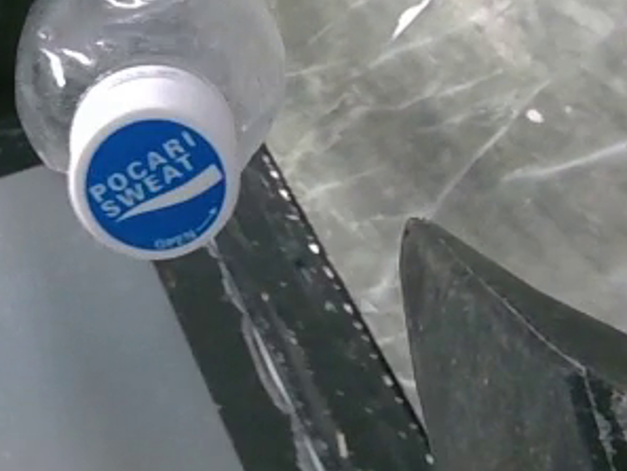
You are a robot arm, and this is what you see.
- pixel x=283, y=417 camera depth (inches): 18
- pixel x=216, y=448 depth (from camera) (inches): 20
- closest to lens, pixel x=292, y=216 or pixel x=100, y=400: pixel x=292, y=216
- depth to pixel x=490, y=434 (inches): 4
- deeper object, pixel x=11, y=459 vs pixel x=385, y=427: pixel x=11, y=459
